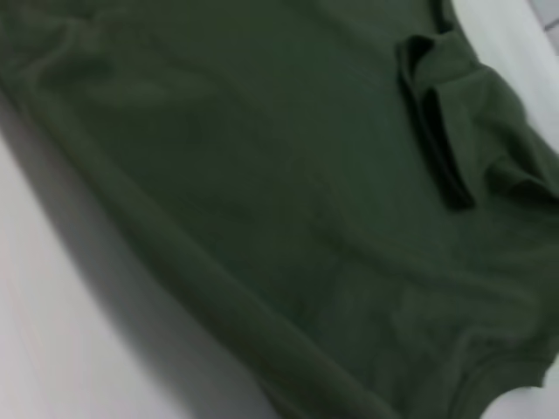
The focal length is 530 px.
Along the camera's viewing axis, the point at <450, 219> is 42.3 cm out.
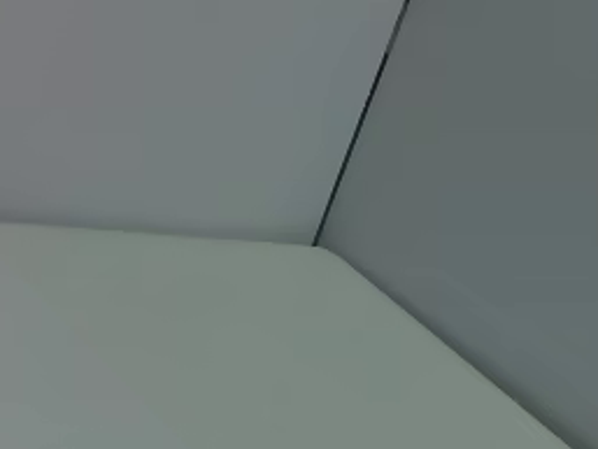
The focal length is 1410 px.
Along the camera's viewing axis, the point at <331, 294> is 113.2 cm out.
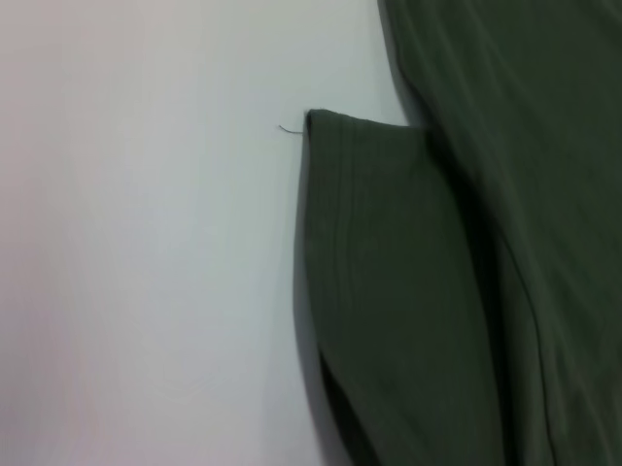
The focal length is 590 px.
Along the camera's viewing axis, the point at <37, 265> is 17.9 cm out.
